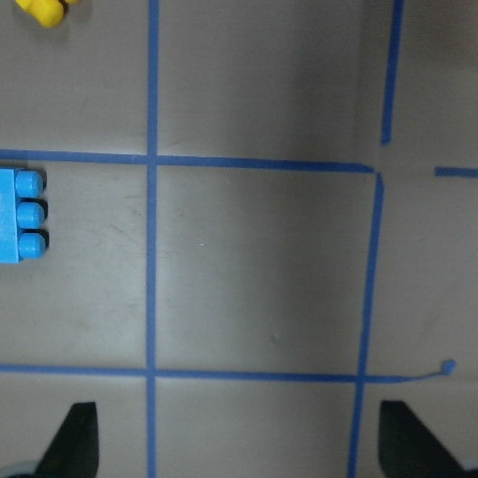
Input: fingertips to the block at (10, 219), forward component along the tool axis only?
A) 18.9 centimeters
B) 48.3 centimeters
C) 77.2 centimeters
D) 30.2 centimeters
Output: D)
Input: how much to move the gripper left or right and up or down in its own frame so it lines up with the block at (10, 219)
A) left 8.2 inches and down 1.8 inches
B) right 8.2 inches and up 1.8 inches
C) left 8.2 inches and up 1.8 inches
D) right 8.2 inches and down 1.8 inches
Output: C)
